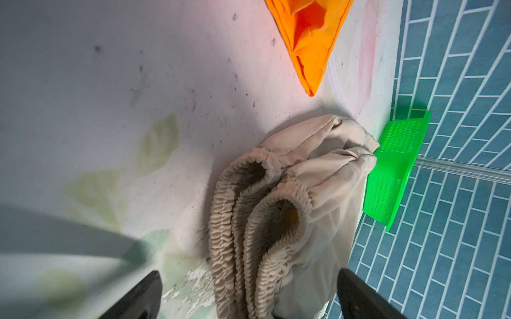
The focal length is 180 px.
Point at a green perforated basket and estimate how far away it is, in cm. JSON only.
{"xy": [396, 153], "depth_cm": 51.6}
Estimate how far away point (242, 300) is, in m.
0.13
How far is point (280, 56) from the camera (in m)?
0.13
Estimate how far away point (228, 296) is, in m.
0.12
